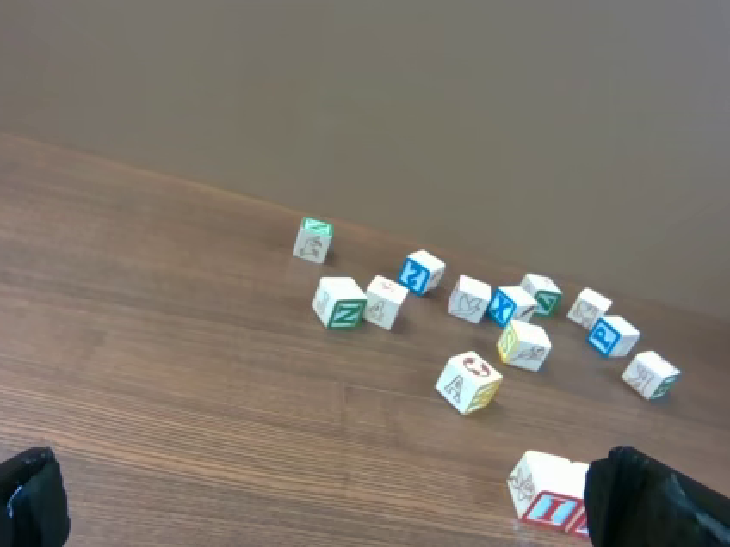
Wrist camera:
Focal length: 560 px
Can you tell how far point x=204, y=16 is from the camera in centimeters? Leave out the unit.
52.7
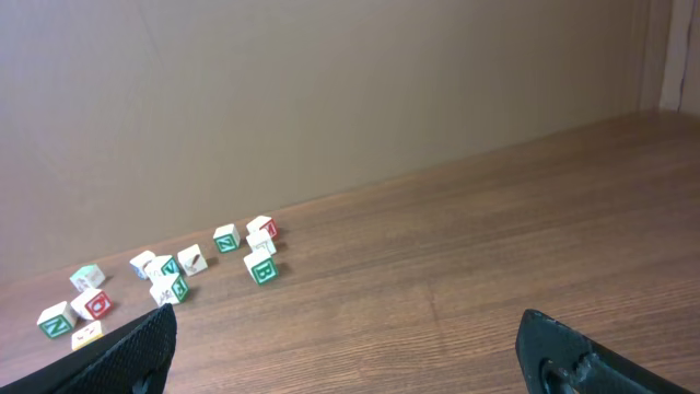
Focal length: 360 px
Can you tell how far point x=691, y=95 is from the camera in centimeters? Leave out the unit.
55.5
